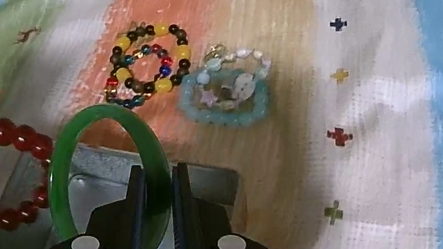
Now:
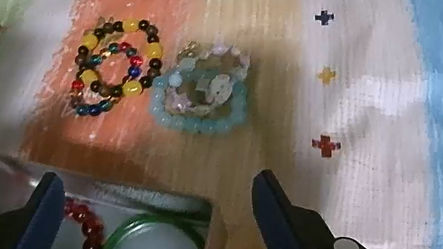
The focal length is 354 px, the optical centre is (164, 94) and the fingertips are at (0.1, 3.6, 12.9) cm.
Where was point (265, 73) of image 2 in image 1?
[284, 73]
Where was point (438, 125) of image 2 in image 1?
[442, 121]
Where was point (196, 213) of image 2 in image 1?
[221, 197]
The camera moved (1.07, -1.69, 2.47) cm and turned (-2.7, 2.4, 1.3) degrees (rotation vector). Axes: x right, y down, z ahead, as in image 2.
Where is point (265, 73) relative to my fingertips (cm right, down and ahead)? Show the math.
Same point in image 1: (284, 73)
Lens distortion: small
Corrected for the turn = (284, 73) rotated by (2.7, -2.4, -1.3) degrees = (267, 54)
Disparity in y = 54 − 73 = -19 px
Pixels from centre = 54 − 94 = -40 px
Depth = (focal length × move down − pixels from centre × move ahead) ÷ disparity = (354 × (-1.69) − (-40) × 2.47) ÷ (-19) = (-598.26 − (-98.8)) ÷ (-19) = -499.46 ÷ (-19) = 26.3 cm
Right of the camera ≈ 7.8 cm
Down from the camera ≈ -1.6 cm
From the fingertips = (right, down, depth) − fingertips = (7.8, -1.6, 26.3) − (0.1, 3.6, 12.9) = (7.7, -5.2, 13.4) cm
Between the fingers? no
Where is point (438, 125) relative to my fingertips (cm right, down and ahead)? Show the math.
Same point in image 1: (442, 121)
Lens distortion: too large to triangulate
Depth by eye ≈ 19.7 cm
Right of the camera ≈ 19.7 cm
Down from the camera ≈ 2.3 cm
From the fingertips = (right, down, depth) − fingertips = (19.7, 2.3, 19.7) − (0.1, 3.6, 12.9) = (19.6, -1.3, 6.8) cm
Between the fingers? no
